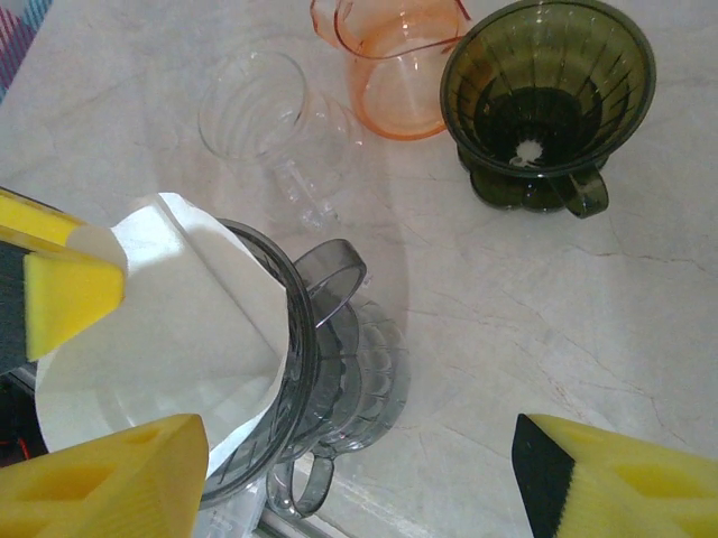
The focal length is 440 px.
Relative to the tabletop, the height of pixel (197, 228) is 18.4cm.
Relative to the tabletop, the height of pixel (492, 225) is 0.0cm.
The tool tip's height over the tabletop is 21.3cm.
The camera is 30.7cm above the tabletop.
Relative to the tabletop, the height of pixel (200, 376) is 17.4cm.
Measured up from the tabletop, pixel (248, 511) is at 1.8cm.
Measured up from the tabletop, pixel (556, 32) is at 7.0cm.
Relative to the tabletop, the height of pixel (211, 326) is 17.6cm.
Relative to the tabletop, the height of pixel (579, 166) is 8.0cm.
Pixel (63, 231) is 17.0cm above the tabletop.
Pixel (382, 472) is 0.0cm above the tabletop.
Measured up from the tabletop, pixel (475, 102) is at 5.5cm.
